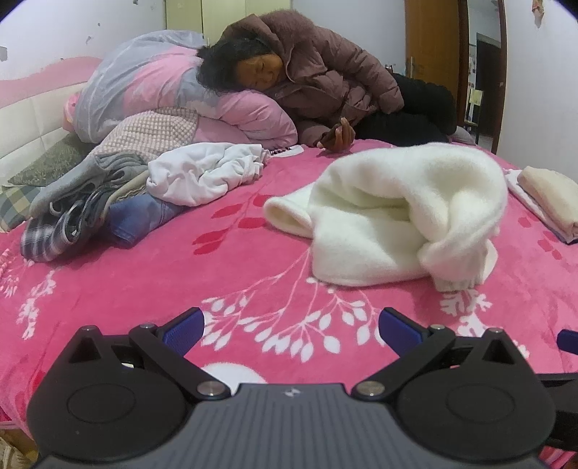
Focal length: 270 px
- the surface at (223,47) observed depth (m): 0.591
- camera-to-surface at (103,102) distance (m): 0.613
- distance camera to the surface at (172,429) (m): 0.043
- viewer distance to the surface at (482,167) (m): 0.210
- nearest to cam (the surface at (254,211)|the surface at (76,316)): surface at (76,316)
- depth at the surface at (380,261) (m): 0.285
